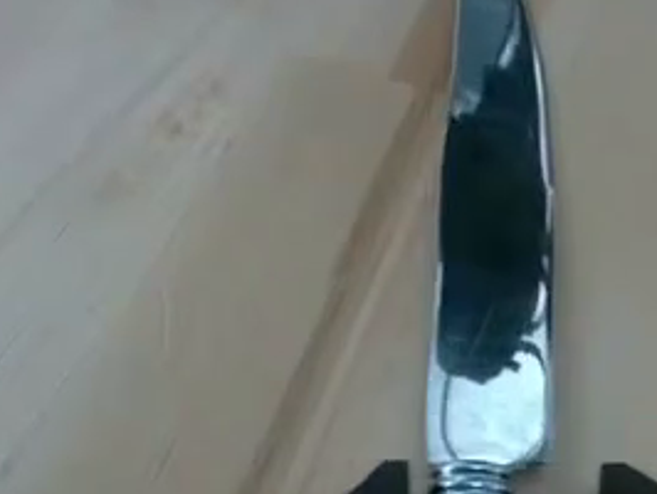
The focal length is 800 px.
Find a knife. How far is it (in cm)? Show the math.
Location: (490, 379)
Edge pixels: (430, 364), (548, 368)
Span in pixels = √((548 − 430)² + (368 − 364)²) = 118 px
Actual span ≈ 1.4 cm
Depth = focal length × actual span ÷ span in pixels = 800 × 1.4 ÷ 118 = 9.5 cm
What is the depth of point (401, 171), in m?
0.111
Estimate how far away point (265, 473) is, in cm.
9.7
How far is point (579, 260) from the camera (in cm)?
10.8
